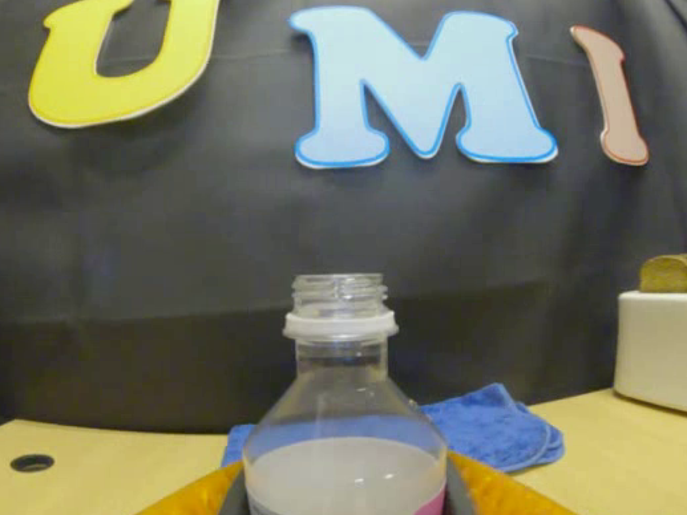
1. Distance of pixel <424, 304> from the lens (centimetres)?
52.9cm
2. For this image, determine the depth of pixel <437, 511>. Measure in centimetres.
9.8cm
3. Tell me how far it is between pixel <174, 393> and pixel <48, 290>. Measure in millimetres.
236mm
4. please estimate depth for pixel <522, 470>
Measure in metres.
0.349m
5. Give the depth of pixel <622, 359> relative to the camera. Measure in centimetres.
49.8cm
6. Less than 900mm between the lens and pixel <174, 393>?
Yes
